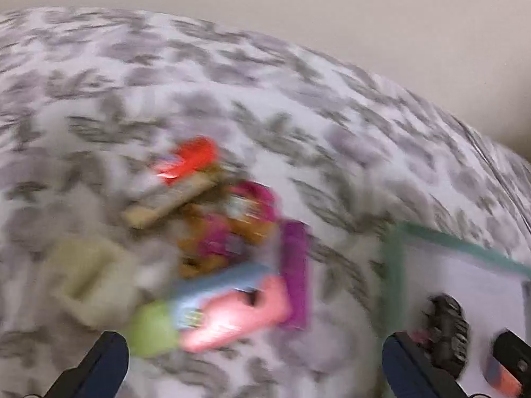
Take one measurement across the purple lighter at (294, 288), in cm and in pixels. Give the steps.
Actual size ≈ 7.9 cm
Endpoints: (294, 220), (294, 329)
Size in the image = 329 − 220 = 109 px
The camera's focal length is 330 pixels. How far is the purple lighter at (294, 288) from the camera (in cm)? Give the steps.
Distance from the camera = focal length × actual size ÷ size in the image = 330 × 7.9 ÷ 109 = 23.9 cm
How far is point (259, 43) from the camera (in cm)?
34.0
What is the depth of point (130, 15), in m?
0.33
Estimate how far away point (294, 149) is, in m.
0.28
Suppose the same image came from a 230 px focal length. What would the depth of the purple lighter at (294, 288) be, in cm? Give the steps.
Distance from the camera = focal length × actual size ÷ size in the image = 230 × 7.9 ÷ 109 = 16.7 cm
